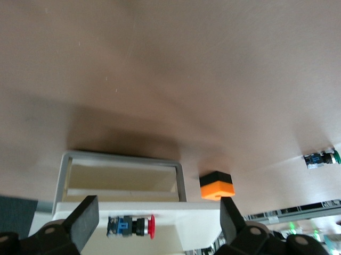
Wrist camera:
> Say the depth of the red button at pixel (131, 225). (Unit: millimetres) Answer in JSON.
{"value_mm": 368}
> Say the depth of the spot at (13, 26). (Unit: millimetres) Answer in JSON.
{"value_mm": 222}
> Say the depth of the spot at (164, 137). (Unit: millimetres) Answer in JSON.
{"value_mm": 444}
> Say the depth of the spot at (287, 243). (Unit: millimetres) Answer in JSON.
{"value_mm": 98}
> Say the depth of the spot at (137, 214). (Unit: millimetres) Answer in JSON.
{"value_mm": 366}
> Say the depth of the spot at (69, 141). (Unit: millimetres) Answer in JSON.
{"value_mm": 427}
